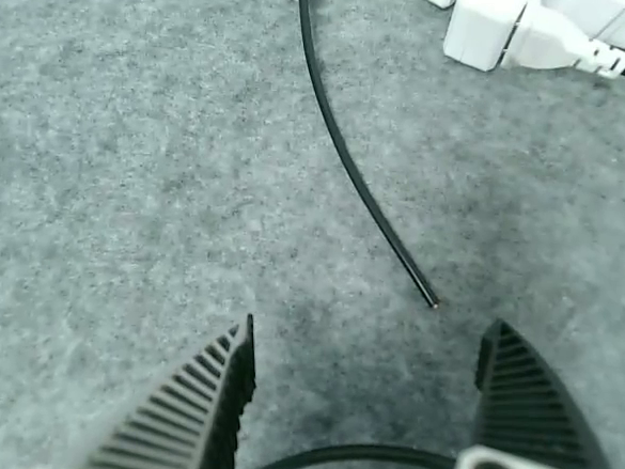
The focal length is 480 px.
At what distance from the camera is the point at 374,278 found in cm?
17.1

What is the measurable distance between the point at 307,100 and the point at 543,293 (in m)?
0.110

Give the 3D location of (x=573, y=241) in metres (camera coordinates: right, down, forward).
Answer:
(0.090, 0.003, 0.172)

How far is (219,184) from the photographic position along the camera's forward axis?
181 millimetres

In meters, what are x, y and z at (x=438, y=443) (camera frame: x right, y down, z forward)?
(0.041, 0.068, 0.159)

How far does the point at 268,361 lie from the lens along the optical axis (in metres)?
0.165

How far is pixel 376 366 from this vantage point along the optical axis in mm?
164

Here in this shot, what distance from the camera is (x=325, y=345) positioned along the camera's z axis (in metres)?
0.166

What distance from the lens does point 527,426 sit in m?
0.077

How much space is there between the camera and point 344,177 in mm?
180

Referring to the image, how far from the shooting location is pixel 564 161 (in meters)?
0.179

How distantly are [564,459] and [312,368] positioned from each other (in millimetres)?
102

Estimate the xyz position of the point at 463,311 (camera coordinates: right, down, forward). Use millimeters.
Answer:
(52, 26, 168)

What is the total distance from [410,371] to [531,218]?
0.226 feet

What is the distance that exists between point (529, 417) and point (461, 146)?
4.76 inches

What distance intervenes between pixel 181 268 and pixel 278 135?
6.2 centimetres

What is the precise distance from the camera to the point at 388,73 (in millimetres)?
188

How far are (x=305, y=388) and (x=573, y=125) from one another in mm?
135
